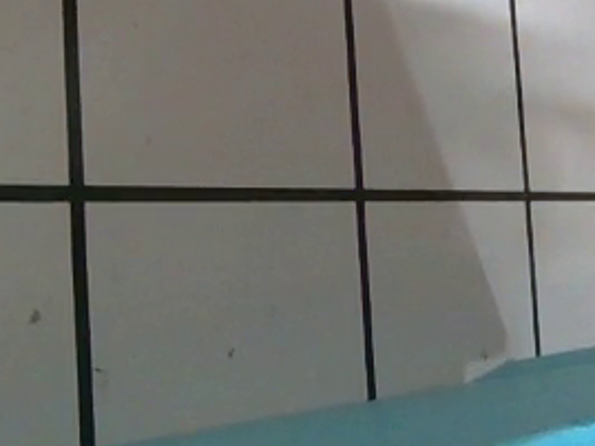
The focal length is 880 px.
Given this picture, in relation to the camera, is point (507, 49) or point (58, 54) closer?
point (58, 54)

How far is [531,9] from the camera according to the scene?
1.185 ft

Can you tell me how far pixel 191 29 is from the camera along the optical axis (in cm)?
23.6

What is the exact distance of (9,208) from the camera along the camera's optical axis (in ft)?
0.650

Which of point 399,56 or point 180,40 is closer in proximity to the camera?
point 180,40

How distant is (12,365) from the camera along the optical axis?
196mm

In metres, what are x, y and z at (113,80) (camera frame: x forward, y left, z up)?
(0.219, 0.045, 0.036)

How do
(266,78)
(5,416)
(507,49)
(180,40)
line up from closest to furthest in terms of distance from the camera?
1. (5,416)
2. (180,40)
3. (266,78)
4. (507,49)

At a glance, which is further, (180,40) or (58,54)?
(180,40)

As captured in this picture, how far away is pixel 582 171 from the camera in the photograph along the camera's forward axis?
381 millimetres

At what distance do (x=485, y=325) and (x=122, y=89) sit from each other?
0.551ft

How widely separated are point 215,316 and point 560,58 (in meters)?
0.218

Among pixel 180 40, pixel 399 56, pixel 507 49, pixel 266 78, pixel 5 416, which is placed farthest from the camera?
pixel 507 49

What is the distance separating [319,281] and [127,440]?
7.7cm

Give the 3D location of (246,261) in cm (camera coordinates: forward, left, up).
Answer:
(24.5, 1.4, -1.1)

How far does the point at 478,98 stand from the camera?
0.329 meters

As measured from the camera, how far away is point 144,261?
8.74 inches

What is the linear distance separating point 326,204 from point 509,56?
126 millimetres

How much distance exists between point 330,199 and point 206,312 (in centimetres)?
5.8

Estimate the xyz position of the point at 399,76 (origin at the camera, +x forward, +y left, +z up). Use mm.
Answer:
(297, -35, 50)

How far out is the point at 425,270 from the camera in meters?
0.300

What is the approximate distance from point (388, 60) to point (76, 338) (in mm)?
144

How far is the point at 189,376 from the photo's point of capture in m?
0.229
